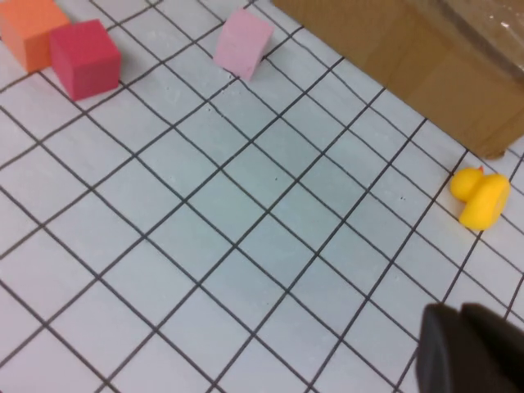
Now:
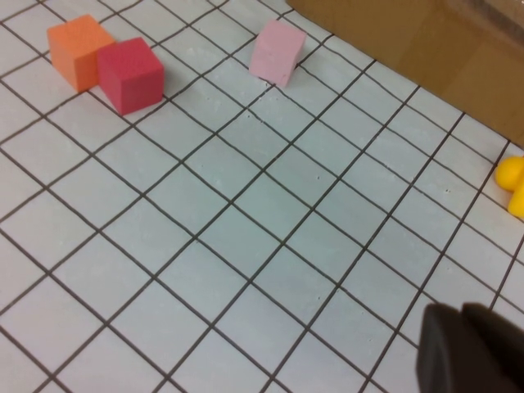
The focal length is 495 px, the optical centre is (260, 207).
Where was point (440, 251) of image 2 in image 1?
[390, 260]
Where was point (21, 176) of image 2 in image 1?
out of view
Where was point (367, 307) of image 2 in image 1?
[314, 314]
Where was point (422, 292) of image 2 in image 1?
[369, 300]
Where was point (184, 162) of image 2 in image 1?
[138, 156]
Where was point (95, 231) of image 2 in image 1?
[38, 225]
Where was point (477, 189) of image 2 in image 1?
[431, 198]
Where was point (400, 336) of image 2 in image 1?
[344, 343]
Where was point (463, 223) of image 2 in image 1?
[415, 231]
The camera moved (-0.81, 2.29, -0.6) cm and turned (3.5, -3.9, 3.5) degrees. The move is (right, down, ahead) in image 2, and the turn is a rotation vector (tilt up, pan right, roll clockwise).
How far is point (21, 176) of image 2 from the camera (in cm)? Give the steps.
Match in image 1: out of view, so can't triangulate
Estimated depth ≈ 33.5 cm
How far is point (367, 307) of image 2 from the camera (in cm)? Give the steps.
Match in image 1: (314, 314)
Lens distortion: small
With the camera's turn undone = (314, 314) rotated by (-3.5, 3.9, -3.5) degrees = (357, 343)
Shift in y = 343 − 307 = 36 px
Pixels from centre = 343 − 207 = 136 px
Depth = (focal length × move down − pixels from centre × move ahead) / shift = (495 × 2.29 − 136 × (-0.6)) / 36 = (1133.55 − (-81.6)) / 36 = 1215.15 / 36 = 33.8 cm
